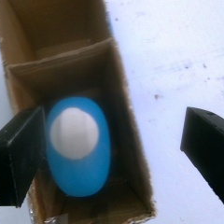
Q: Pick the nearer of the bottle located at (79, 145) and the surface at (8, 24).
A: Should be the bottle located at (79, 145).
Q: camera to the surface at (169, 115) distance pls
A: It's roughly 344 mm from the lens.
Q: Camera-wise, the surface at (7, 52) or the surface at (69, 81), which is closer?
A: Pretty sure it's the surface at (7, 52).
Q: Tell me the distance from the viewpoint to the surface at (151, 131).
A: 336 mm.
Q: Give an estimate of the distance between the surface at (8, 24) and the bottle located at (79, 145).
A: Just about 155 mm.
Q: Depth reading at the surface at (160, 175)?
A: Maybe 327 mm.
